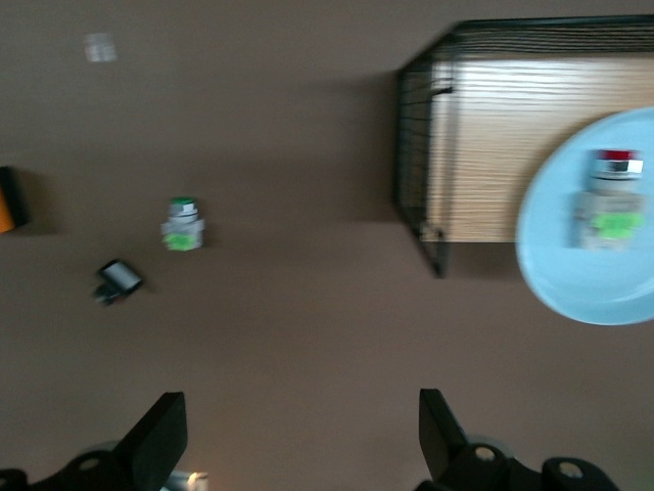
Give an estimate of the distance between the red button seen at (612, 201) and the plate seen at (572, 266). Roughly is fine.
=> Around 3 inches, point to point.
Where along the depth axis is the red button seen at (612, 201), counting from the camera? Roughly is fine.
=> It's about 12 inches away.
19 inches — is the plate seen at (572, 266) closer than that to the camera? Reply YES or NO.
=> YES
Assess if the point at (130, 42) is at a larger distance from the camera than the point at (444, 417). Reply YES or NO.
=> YES
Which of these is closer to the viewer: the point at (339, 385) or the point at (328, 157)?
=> It's the point at (328, 157).
